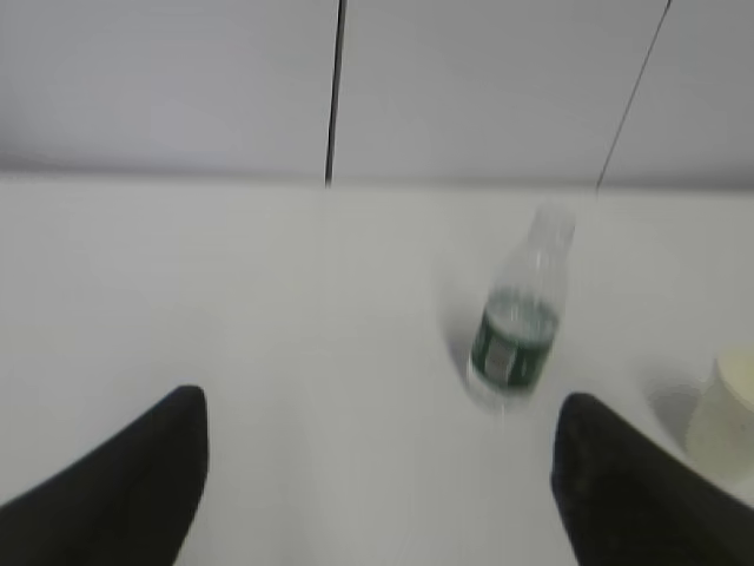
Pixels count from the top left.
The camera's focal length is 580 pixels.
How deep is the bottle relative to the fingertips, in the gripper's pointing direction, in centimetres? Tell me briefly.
Something like 28 centimeters.

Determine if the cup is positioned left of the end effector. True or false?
false

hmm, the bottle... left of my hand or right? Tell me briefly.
Confirmed: right.

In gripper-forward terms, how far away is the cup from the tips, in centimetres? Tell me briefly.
Looks like 24 centimeters.

